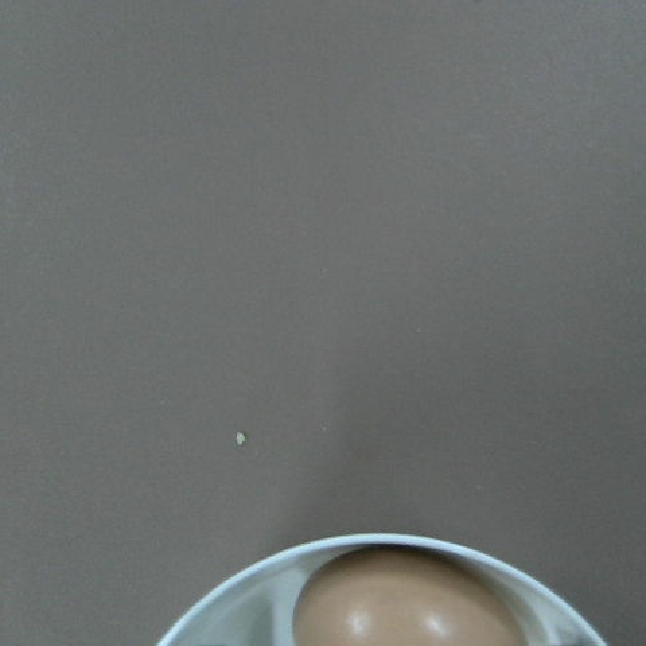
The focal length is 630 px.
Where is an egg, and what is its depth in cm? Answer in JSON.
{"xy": [378, 595], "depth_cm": 14.7}
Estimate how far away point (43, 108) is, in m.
0.198
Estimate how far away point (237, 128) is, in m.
0.197
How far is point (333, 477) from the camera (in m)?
0.184
